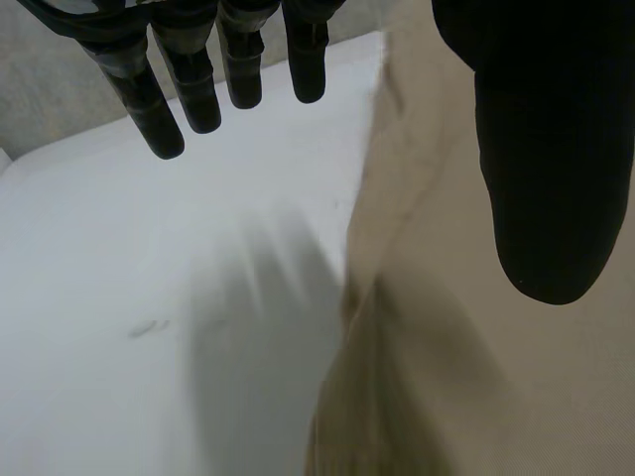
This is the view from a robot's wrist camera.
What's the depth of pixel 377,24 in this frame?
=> 0.738 m.
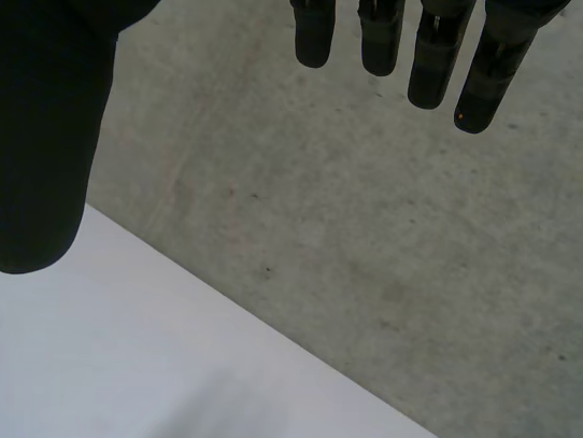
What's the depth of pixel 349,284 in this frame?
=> 0.654 m.
